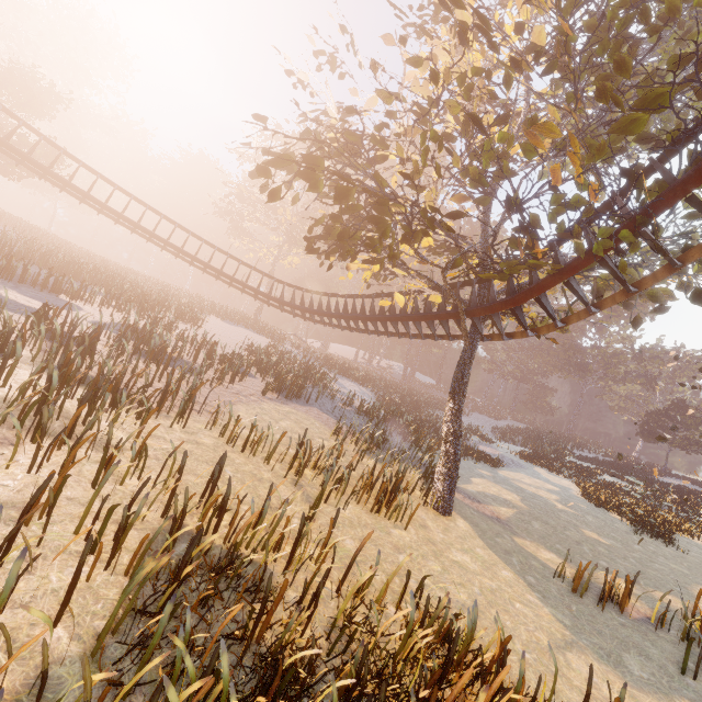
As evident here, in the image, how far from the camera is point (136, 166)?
255 ft

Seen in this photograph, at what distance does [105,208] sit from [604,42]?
2347 centimetres

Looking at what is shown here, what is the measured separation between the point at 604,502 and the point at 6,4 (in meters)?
72.8

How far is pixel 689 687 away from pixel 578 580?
9.10 ft

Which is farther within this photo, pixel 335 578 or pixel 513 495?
pixel 513 495

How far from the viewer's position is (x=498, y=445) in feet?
105

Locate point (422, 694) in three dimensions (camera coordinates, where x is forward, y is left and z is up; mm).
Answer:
(4426, -906, -4336)

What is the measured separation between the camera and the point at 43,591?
4.05 metres

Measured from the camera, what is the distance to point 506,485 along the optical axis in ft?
64.1

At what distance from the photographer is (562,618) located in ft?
28.6

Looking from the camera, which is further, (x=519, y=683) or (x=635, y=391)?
(x=635, y=391)

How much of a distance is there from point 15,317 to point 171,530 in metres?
10.8

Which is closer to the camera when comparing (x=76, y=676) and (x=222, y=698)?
(x=222, y=698)

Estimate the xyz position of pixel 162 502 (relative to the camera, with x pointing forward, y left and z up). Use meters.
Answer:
(6.36, 3.41, -2.75)

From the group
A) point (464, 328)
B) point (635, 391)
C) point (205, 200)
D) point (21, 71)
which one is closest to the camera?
point (464, 328)

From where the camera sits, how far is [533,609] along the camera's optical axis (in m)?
8.62

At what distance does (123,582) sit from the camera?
4.59 meters

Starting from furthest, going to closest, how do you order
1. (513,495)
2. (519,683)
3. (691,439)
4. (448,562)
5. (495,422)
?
1. (495,422)
2. (691,439)
3. (513,495)
4. (448,562)
5. (519,683)

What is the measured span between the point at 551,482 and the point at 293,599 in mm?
23072

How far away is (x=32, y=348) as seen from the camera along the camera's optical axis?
9398 mm

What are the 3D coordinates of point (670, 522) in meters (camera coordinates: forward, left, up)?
(19.80, -18.03, -9.68)

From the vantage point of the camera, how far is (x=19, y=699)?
10.3 feet

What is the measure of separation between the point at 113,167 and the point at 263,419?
8081 centimetres
